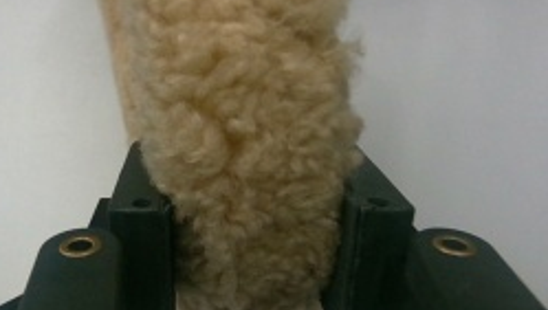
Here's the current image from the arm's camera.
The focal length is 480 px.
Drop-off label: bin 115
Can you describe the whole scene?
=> A fluffy, curly-textured beige item stands upright between two dark gripper jaws. Each side of the gripper has a brass-coloured ring around a hole. The background is plain and pale.
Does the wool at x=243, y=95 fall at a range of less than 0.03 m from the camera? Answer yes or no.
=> No.
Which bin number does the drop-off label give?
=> Bin 115
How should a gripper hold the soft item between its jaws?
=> Squeeze it gently but firmly enough that it doesn't slip, since it looks soft and can compress.
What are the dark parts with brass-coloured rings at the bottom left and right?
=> They are parts of the gripper that is taking the photo.
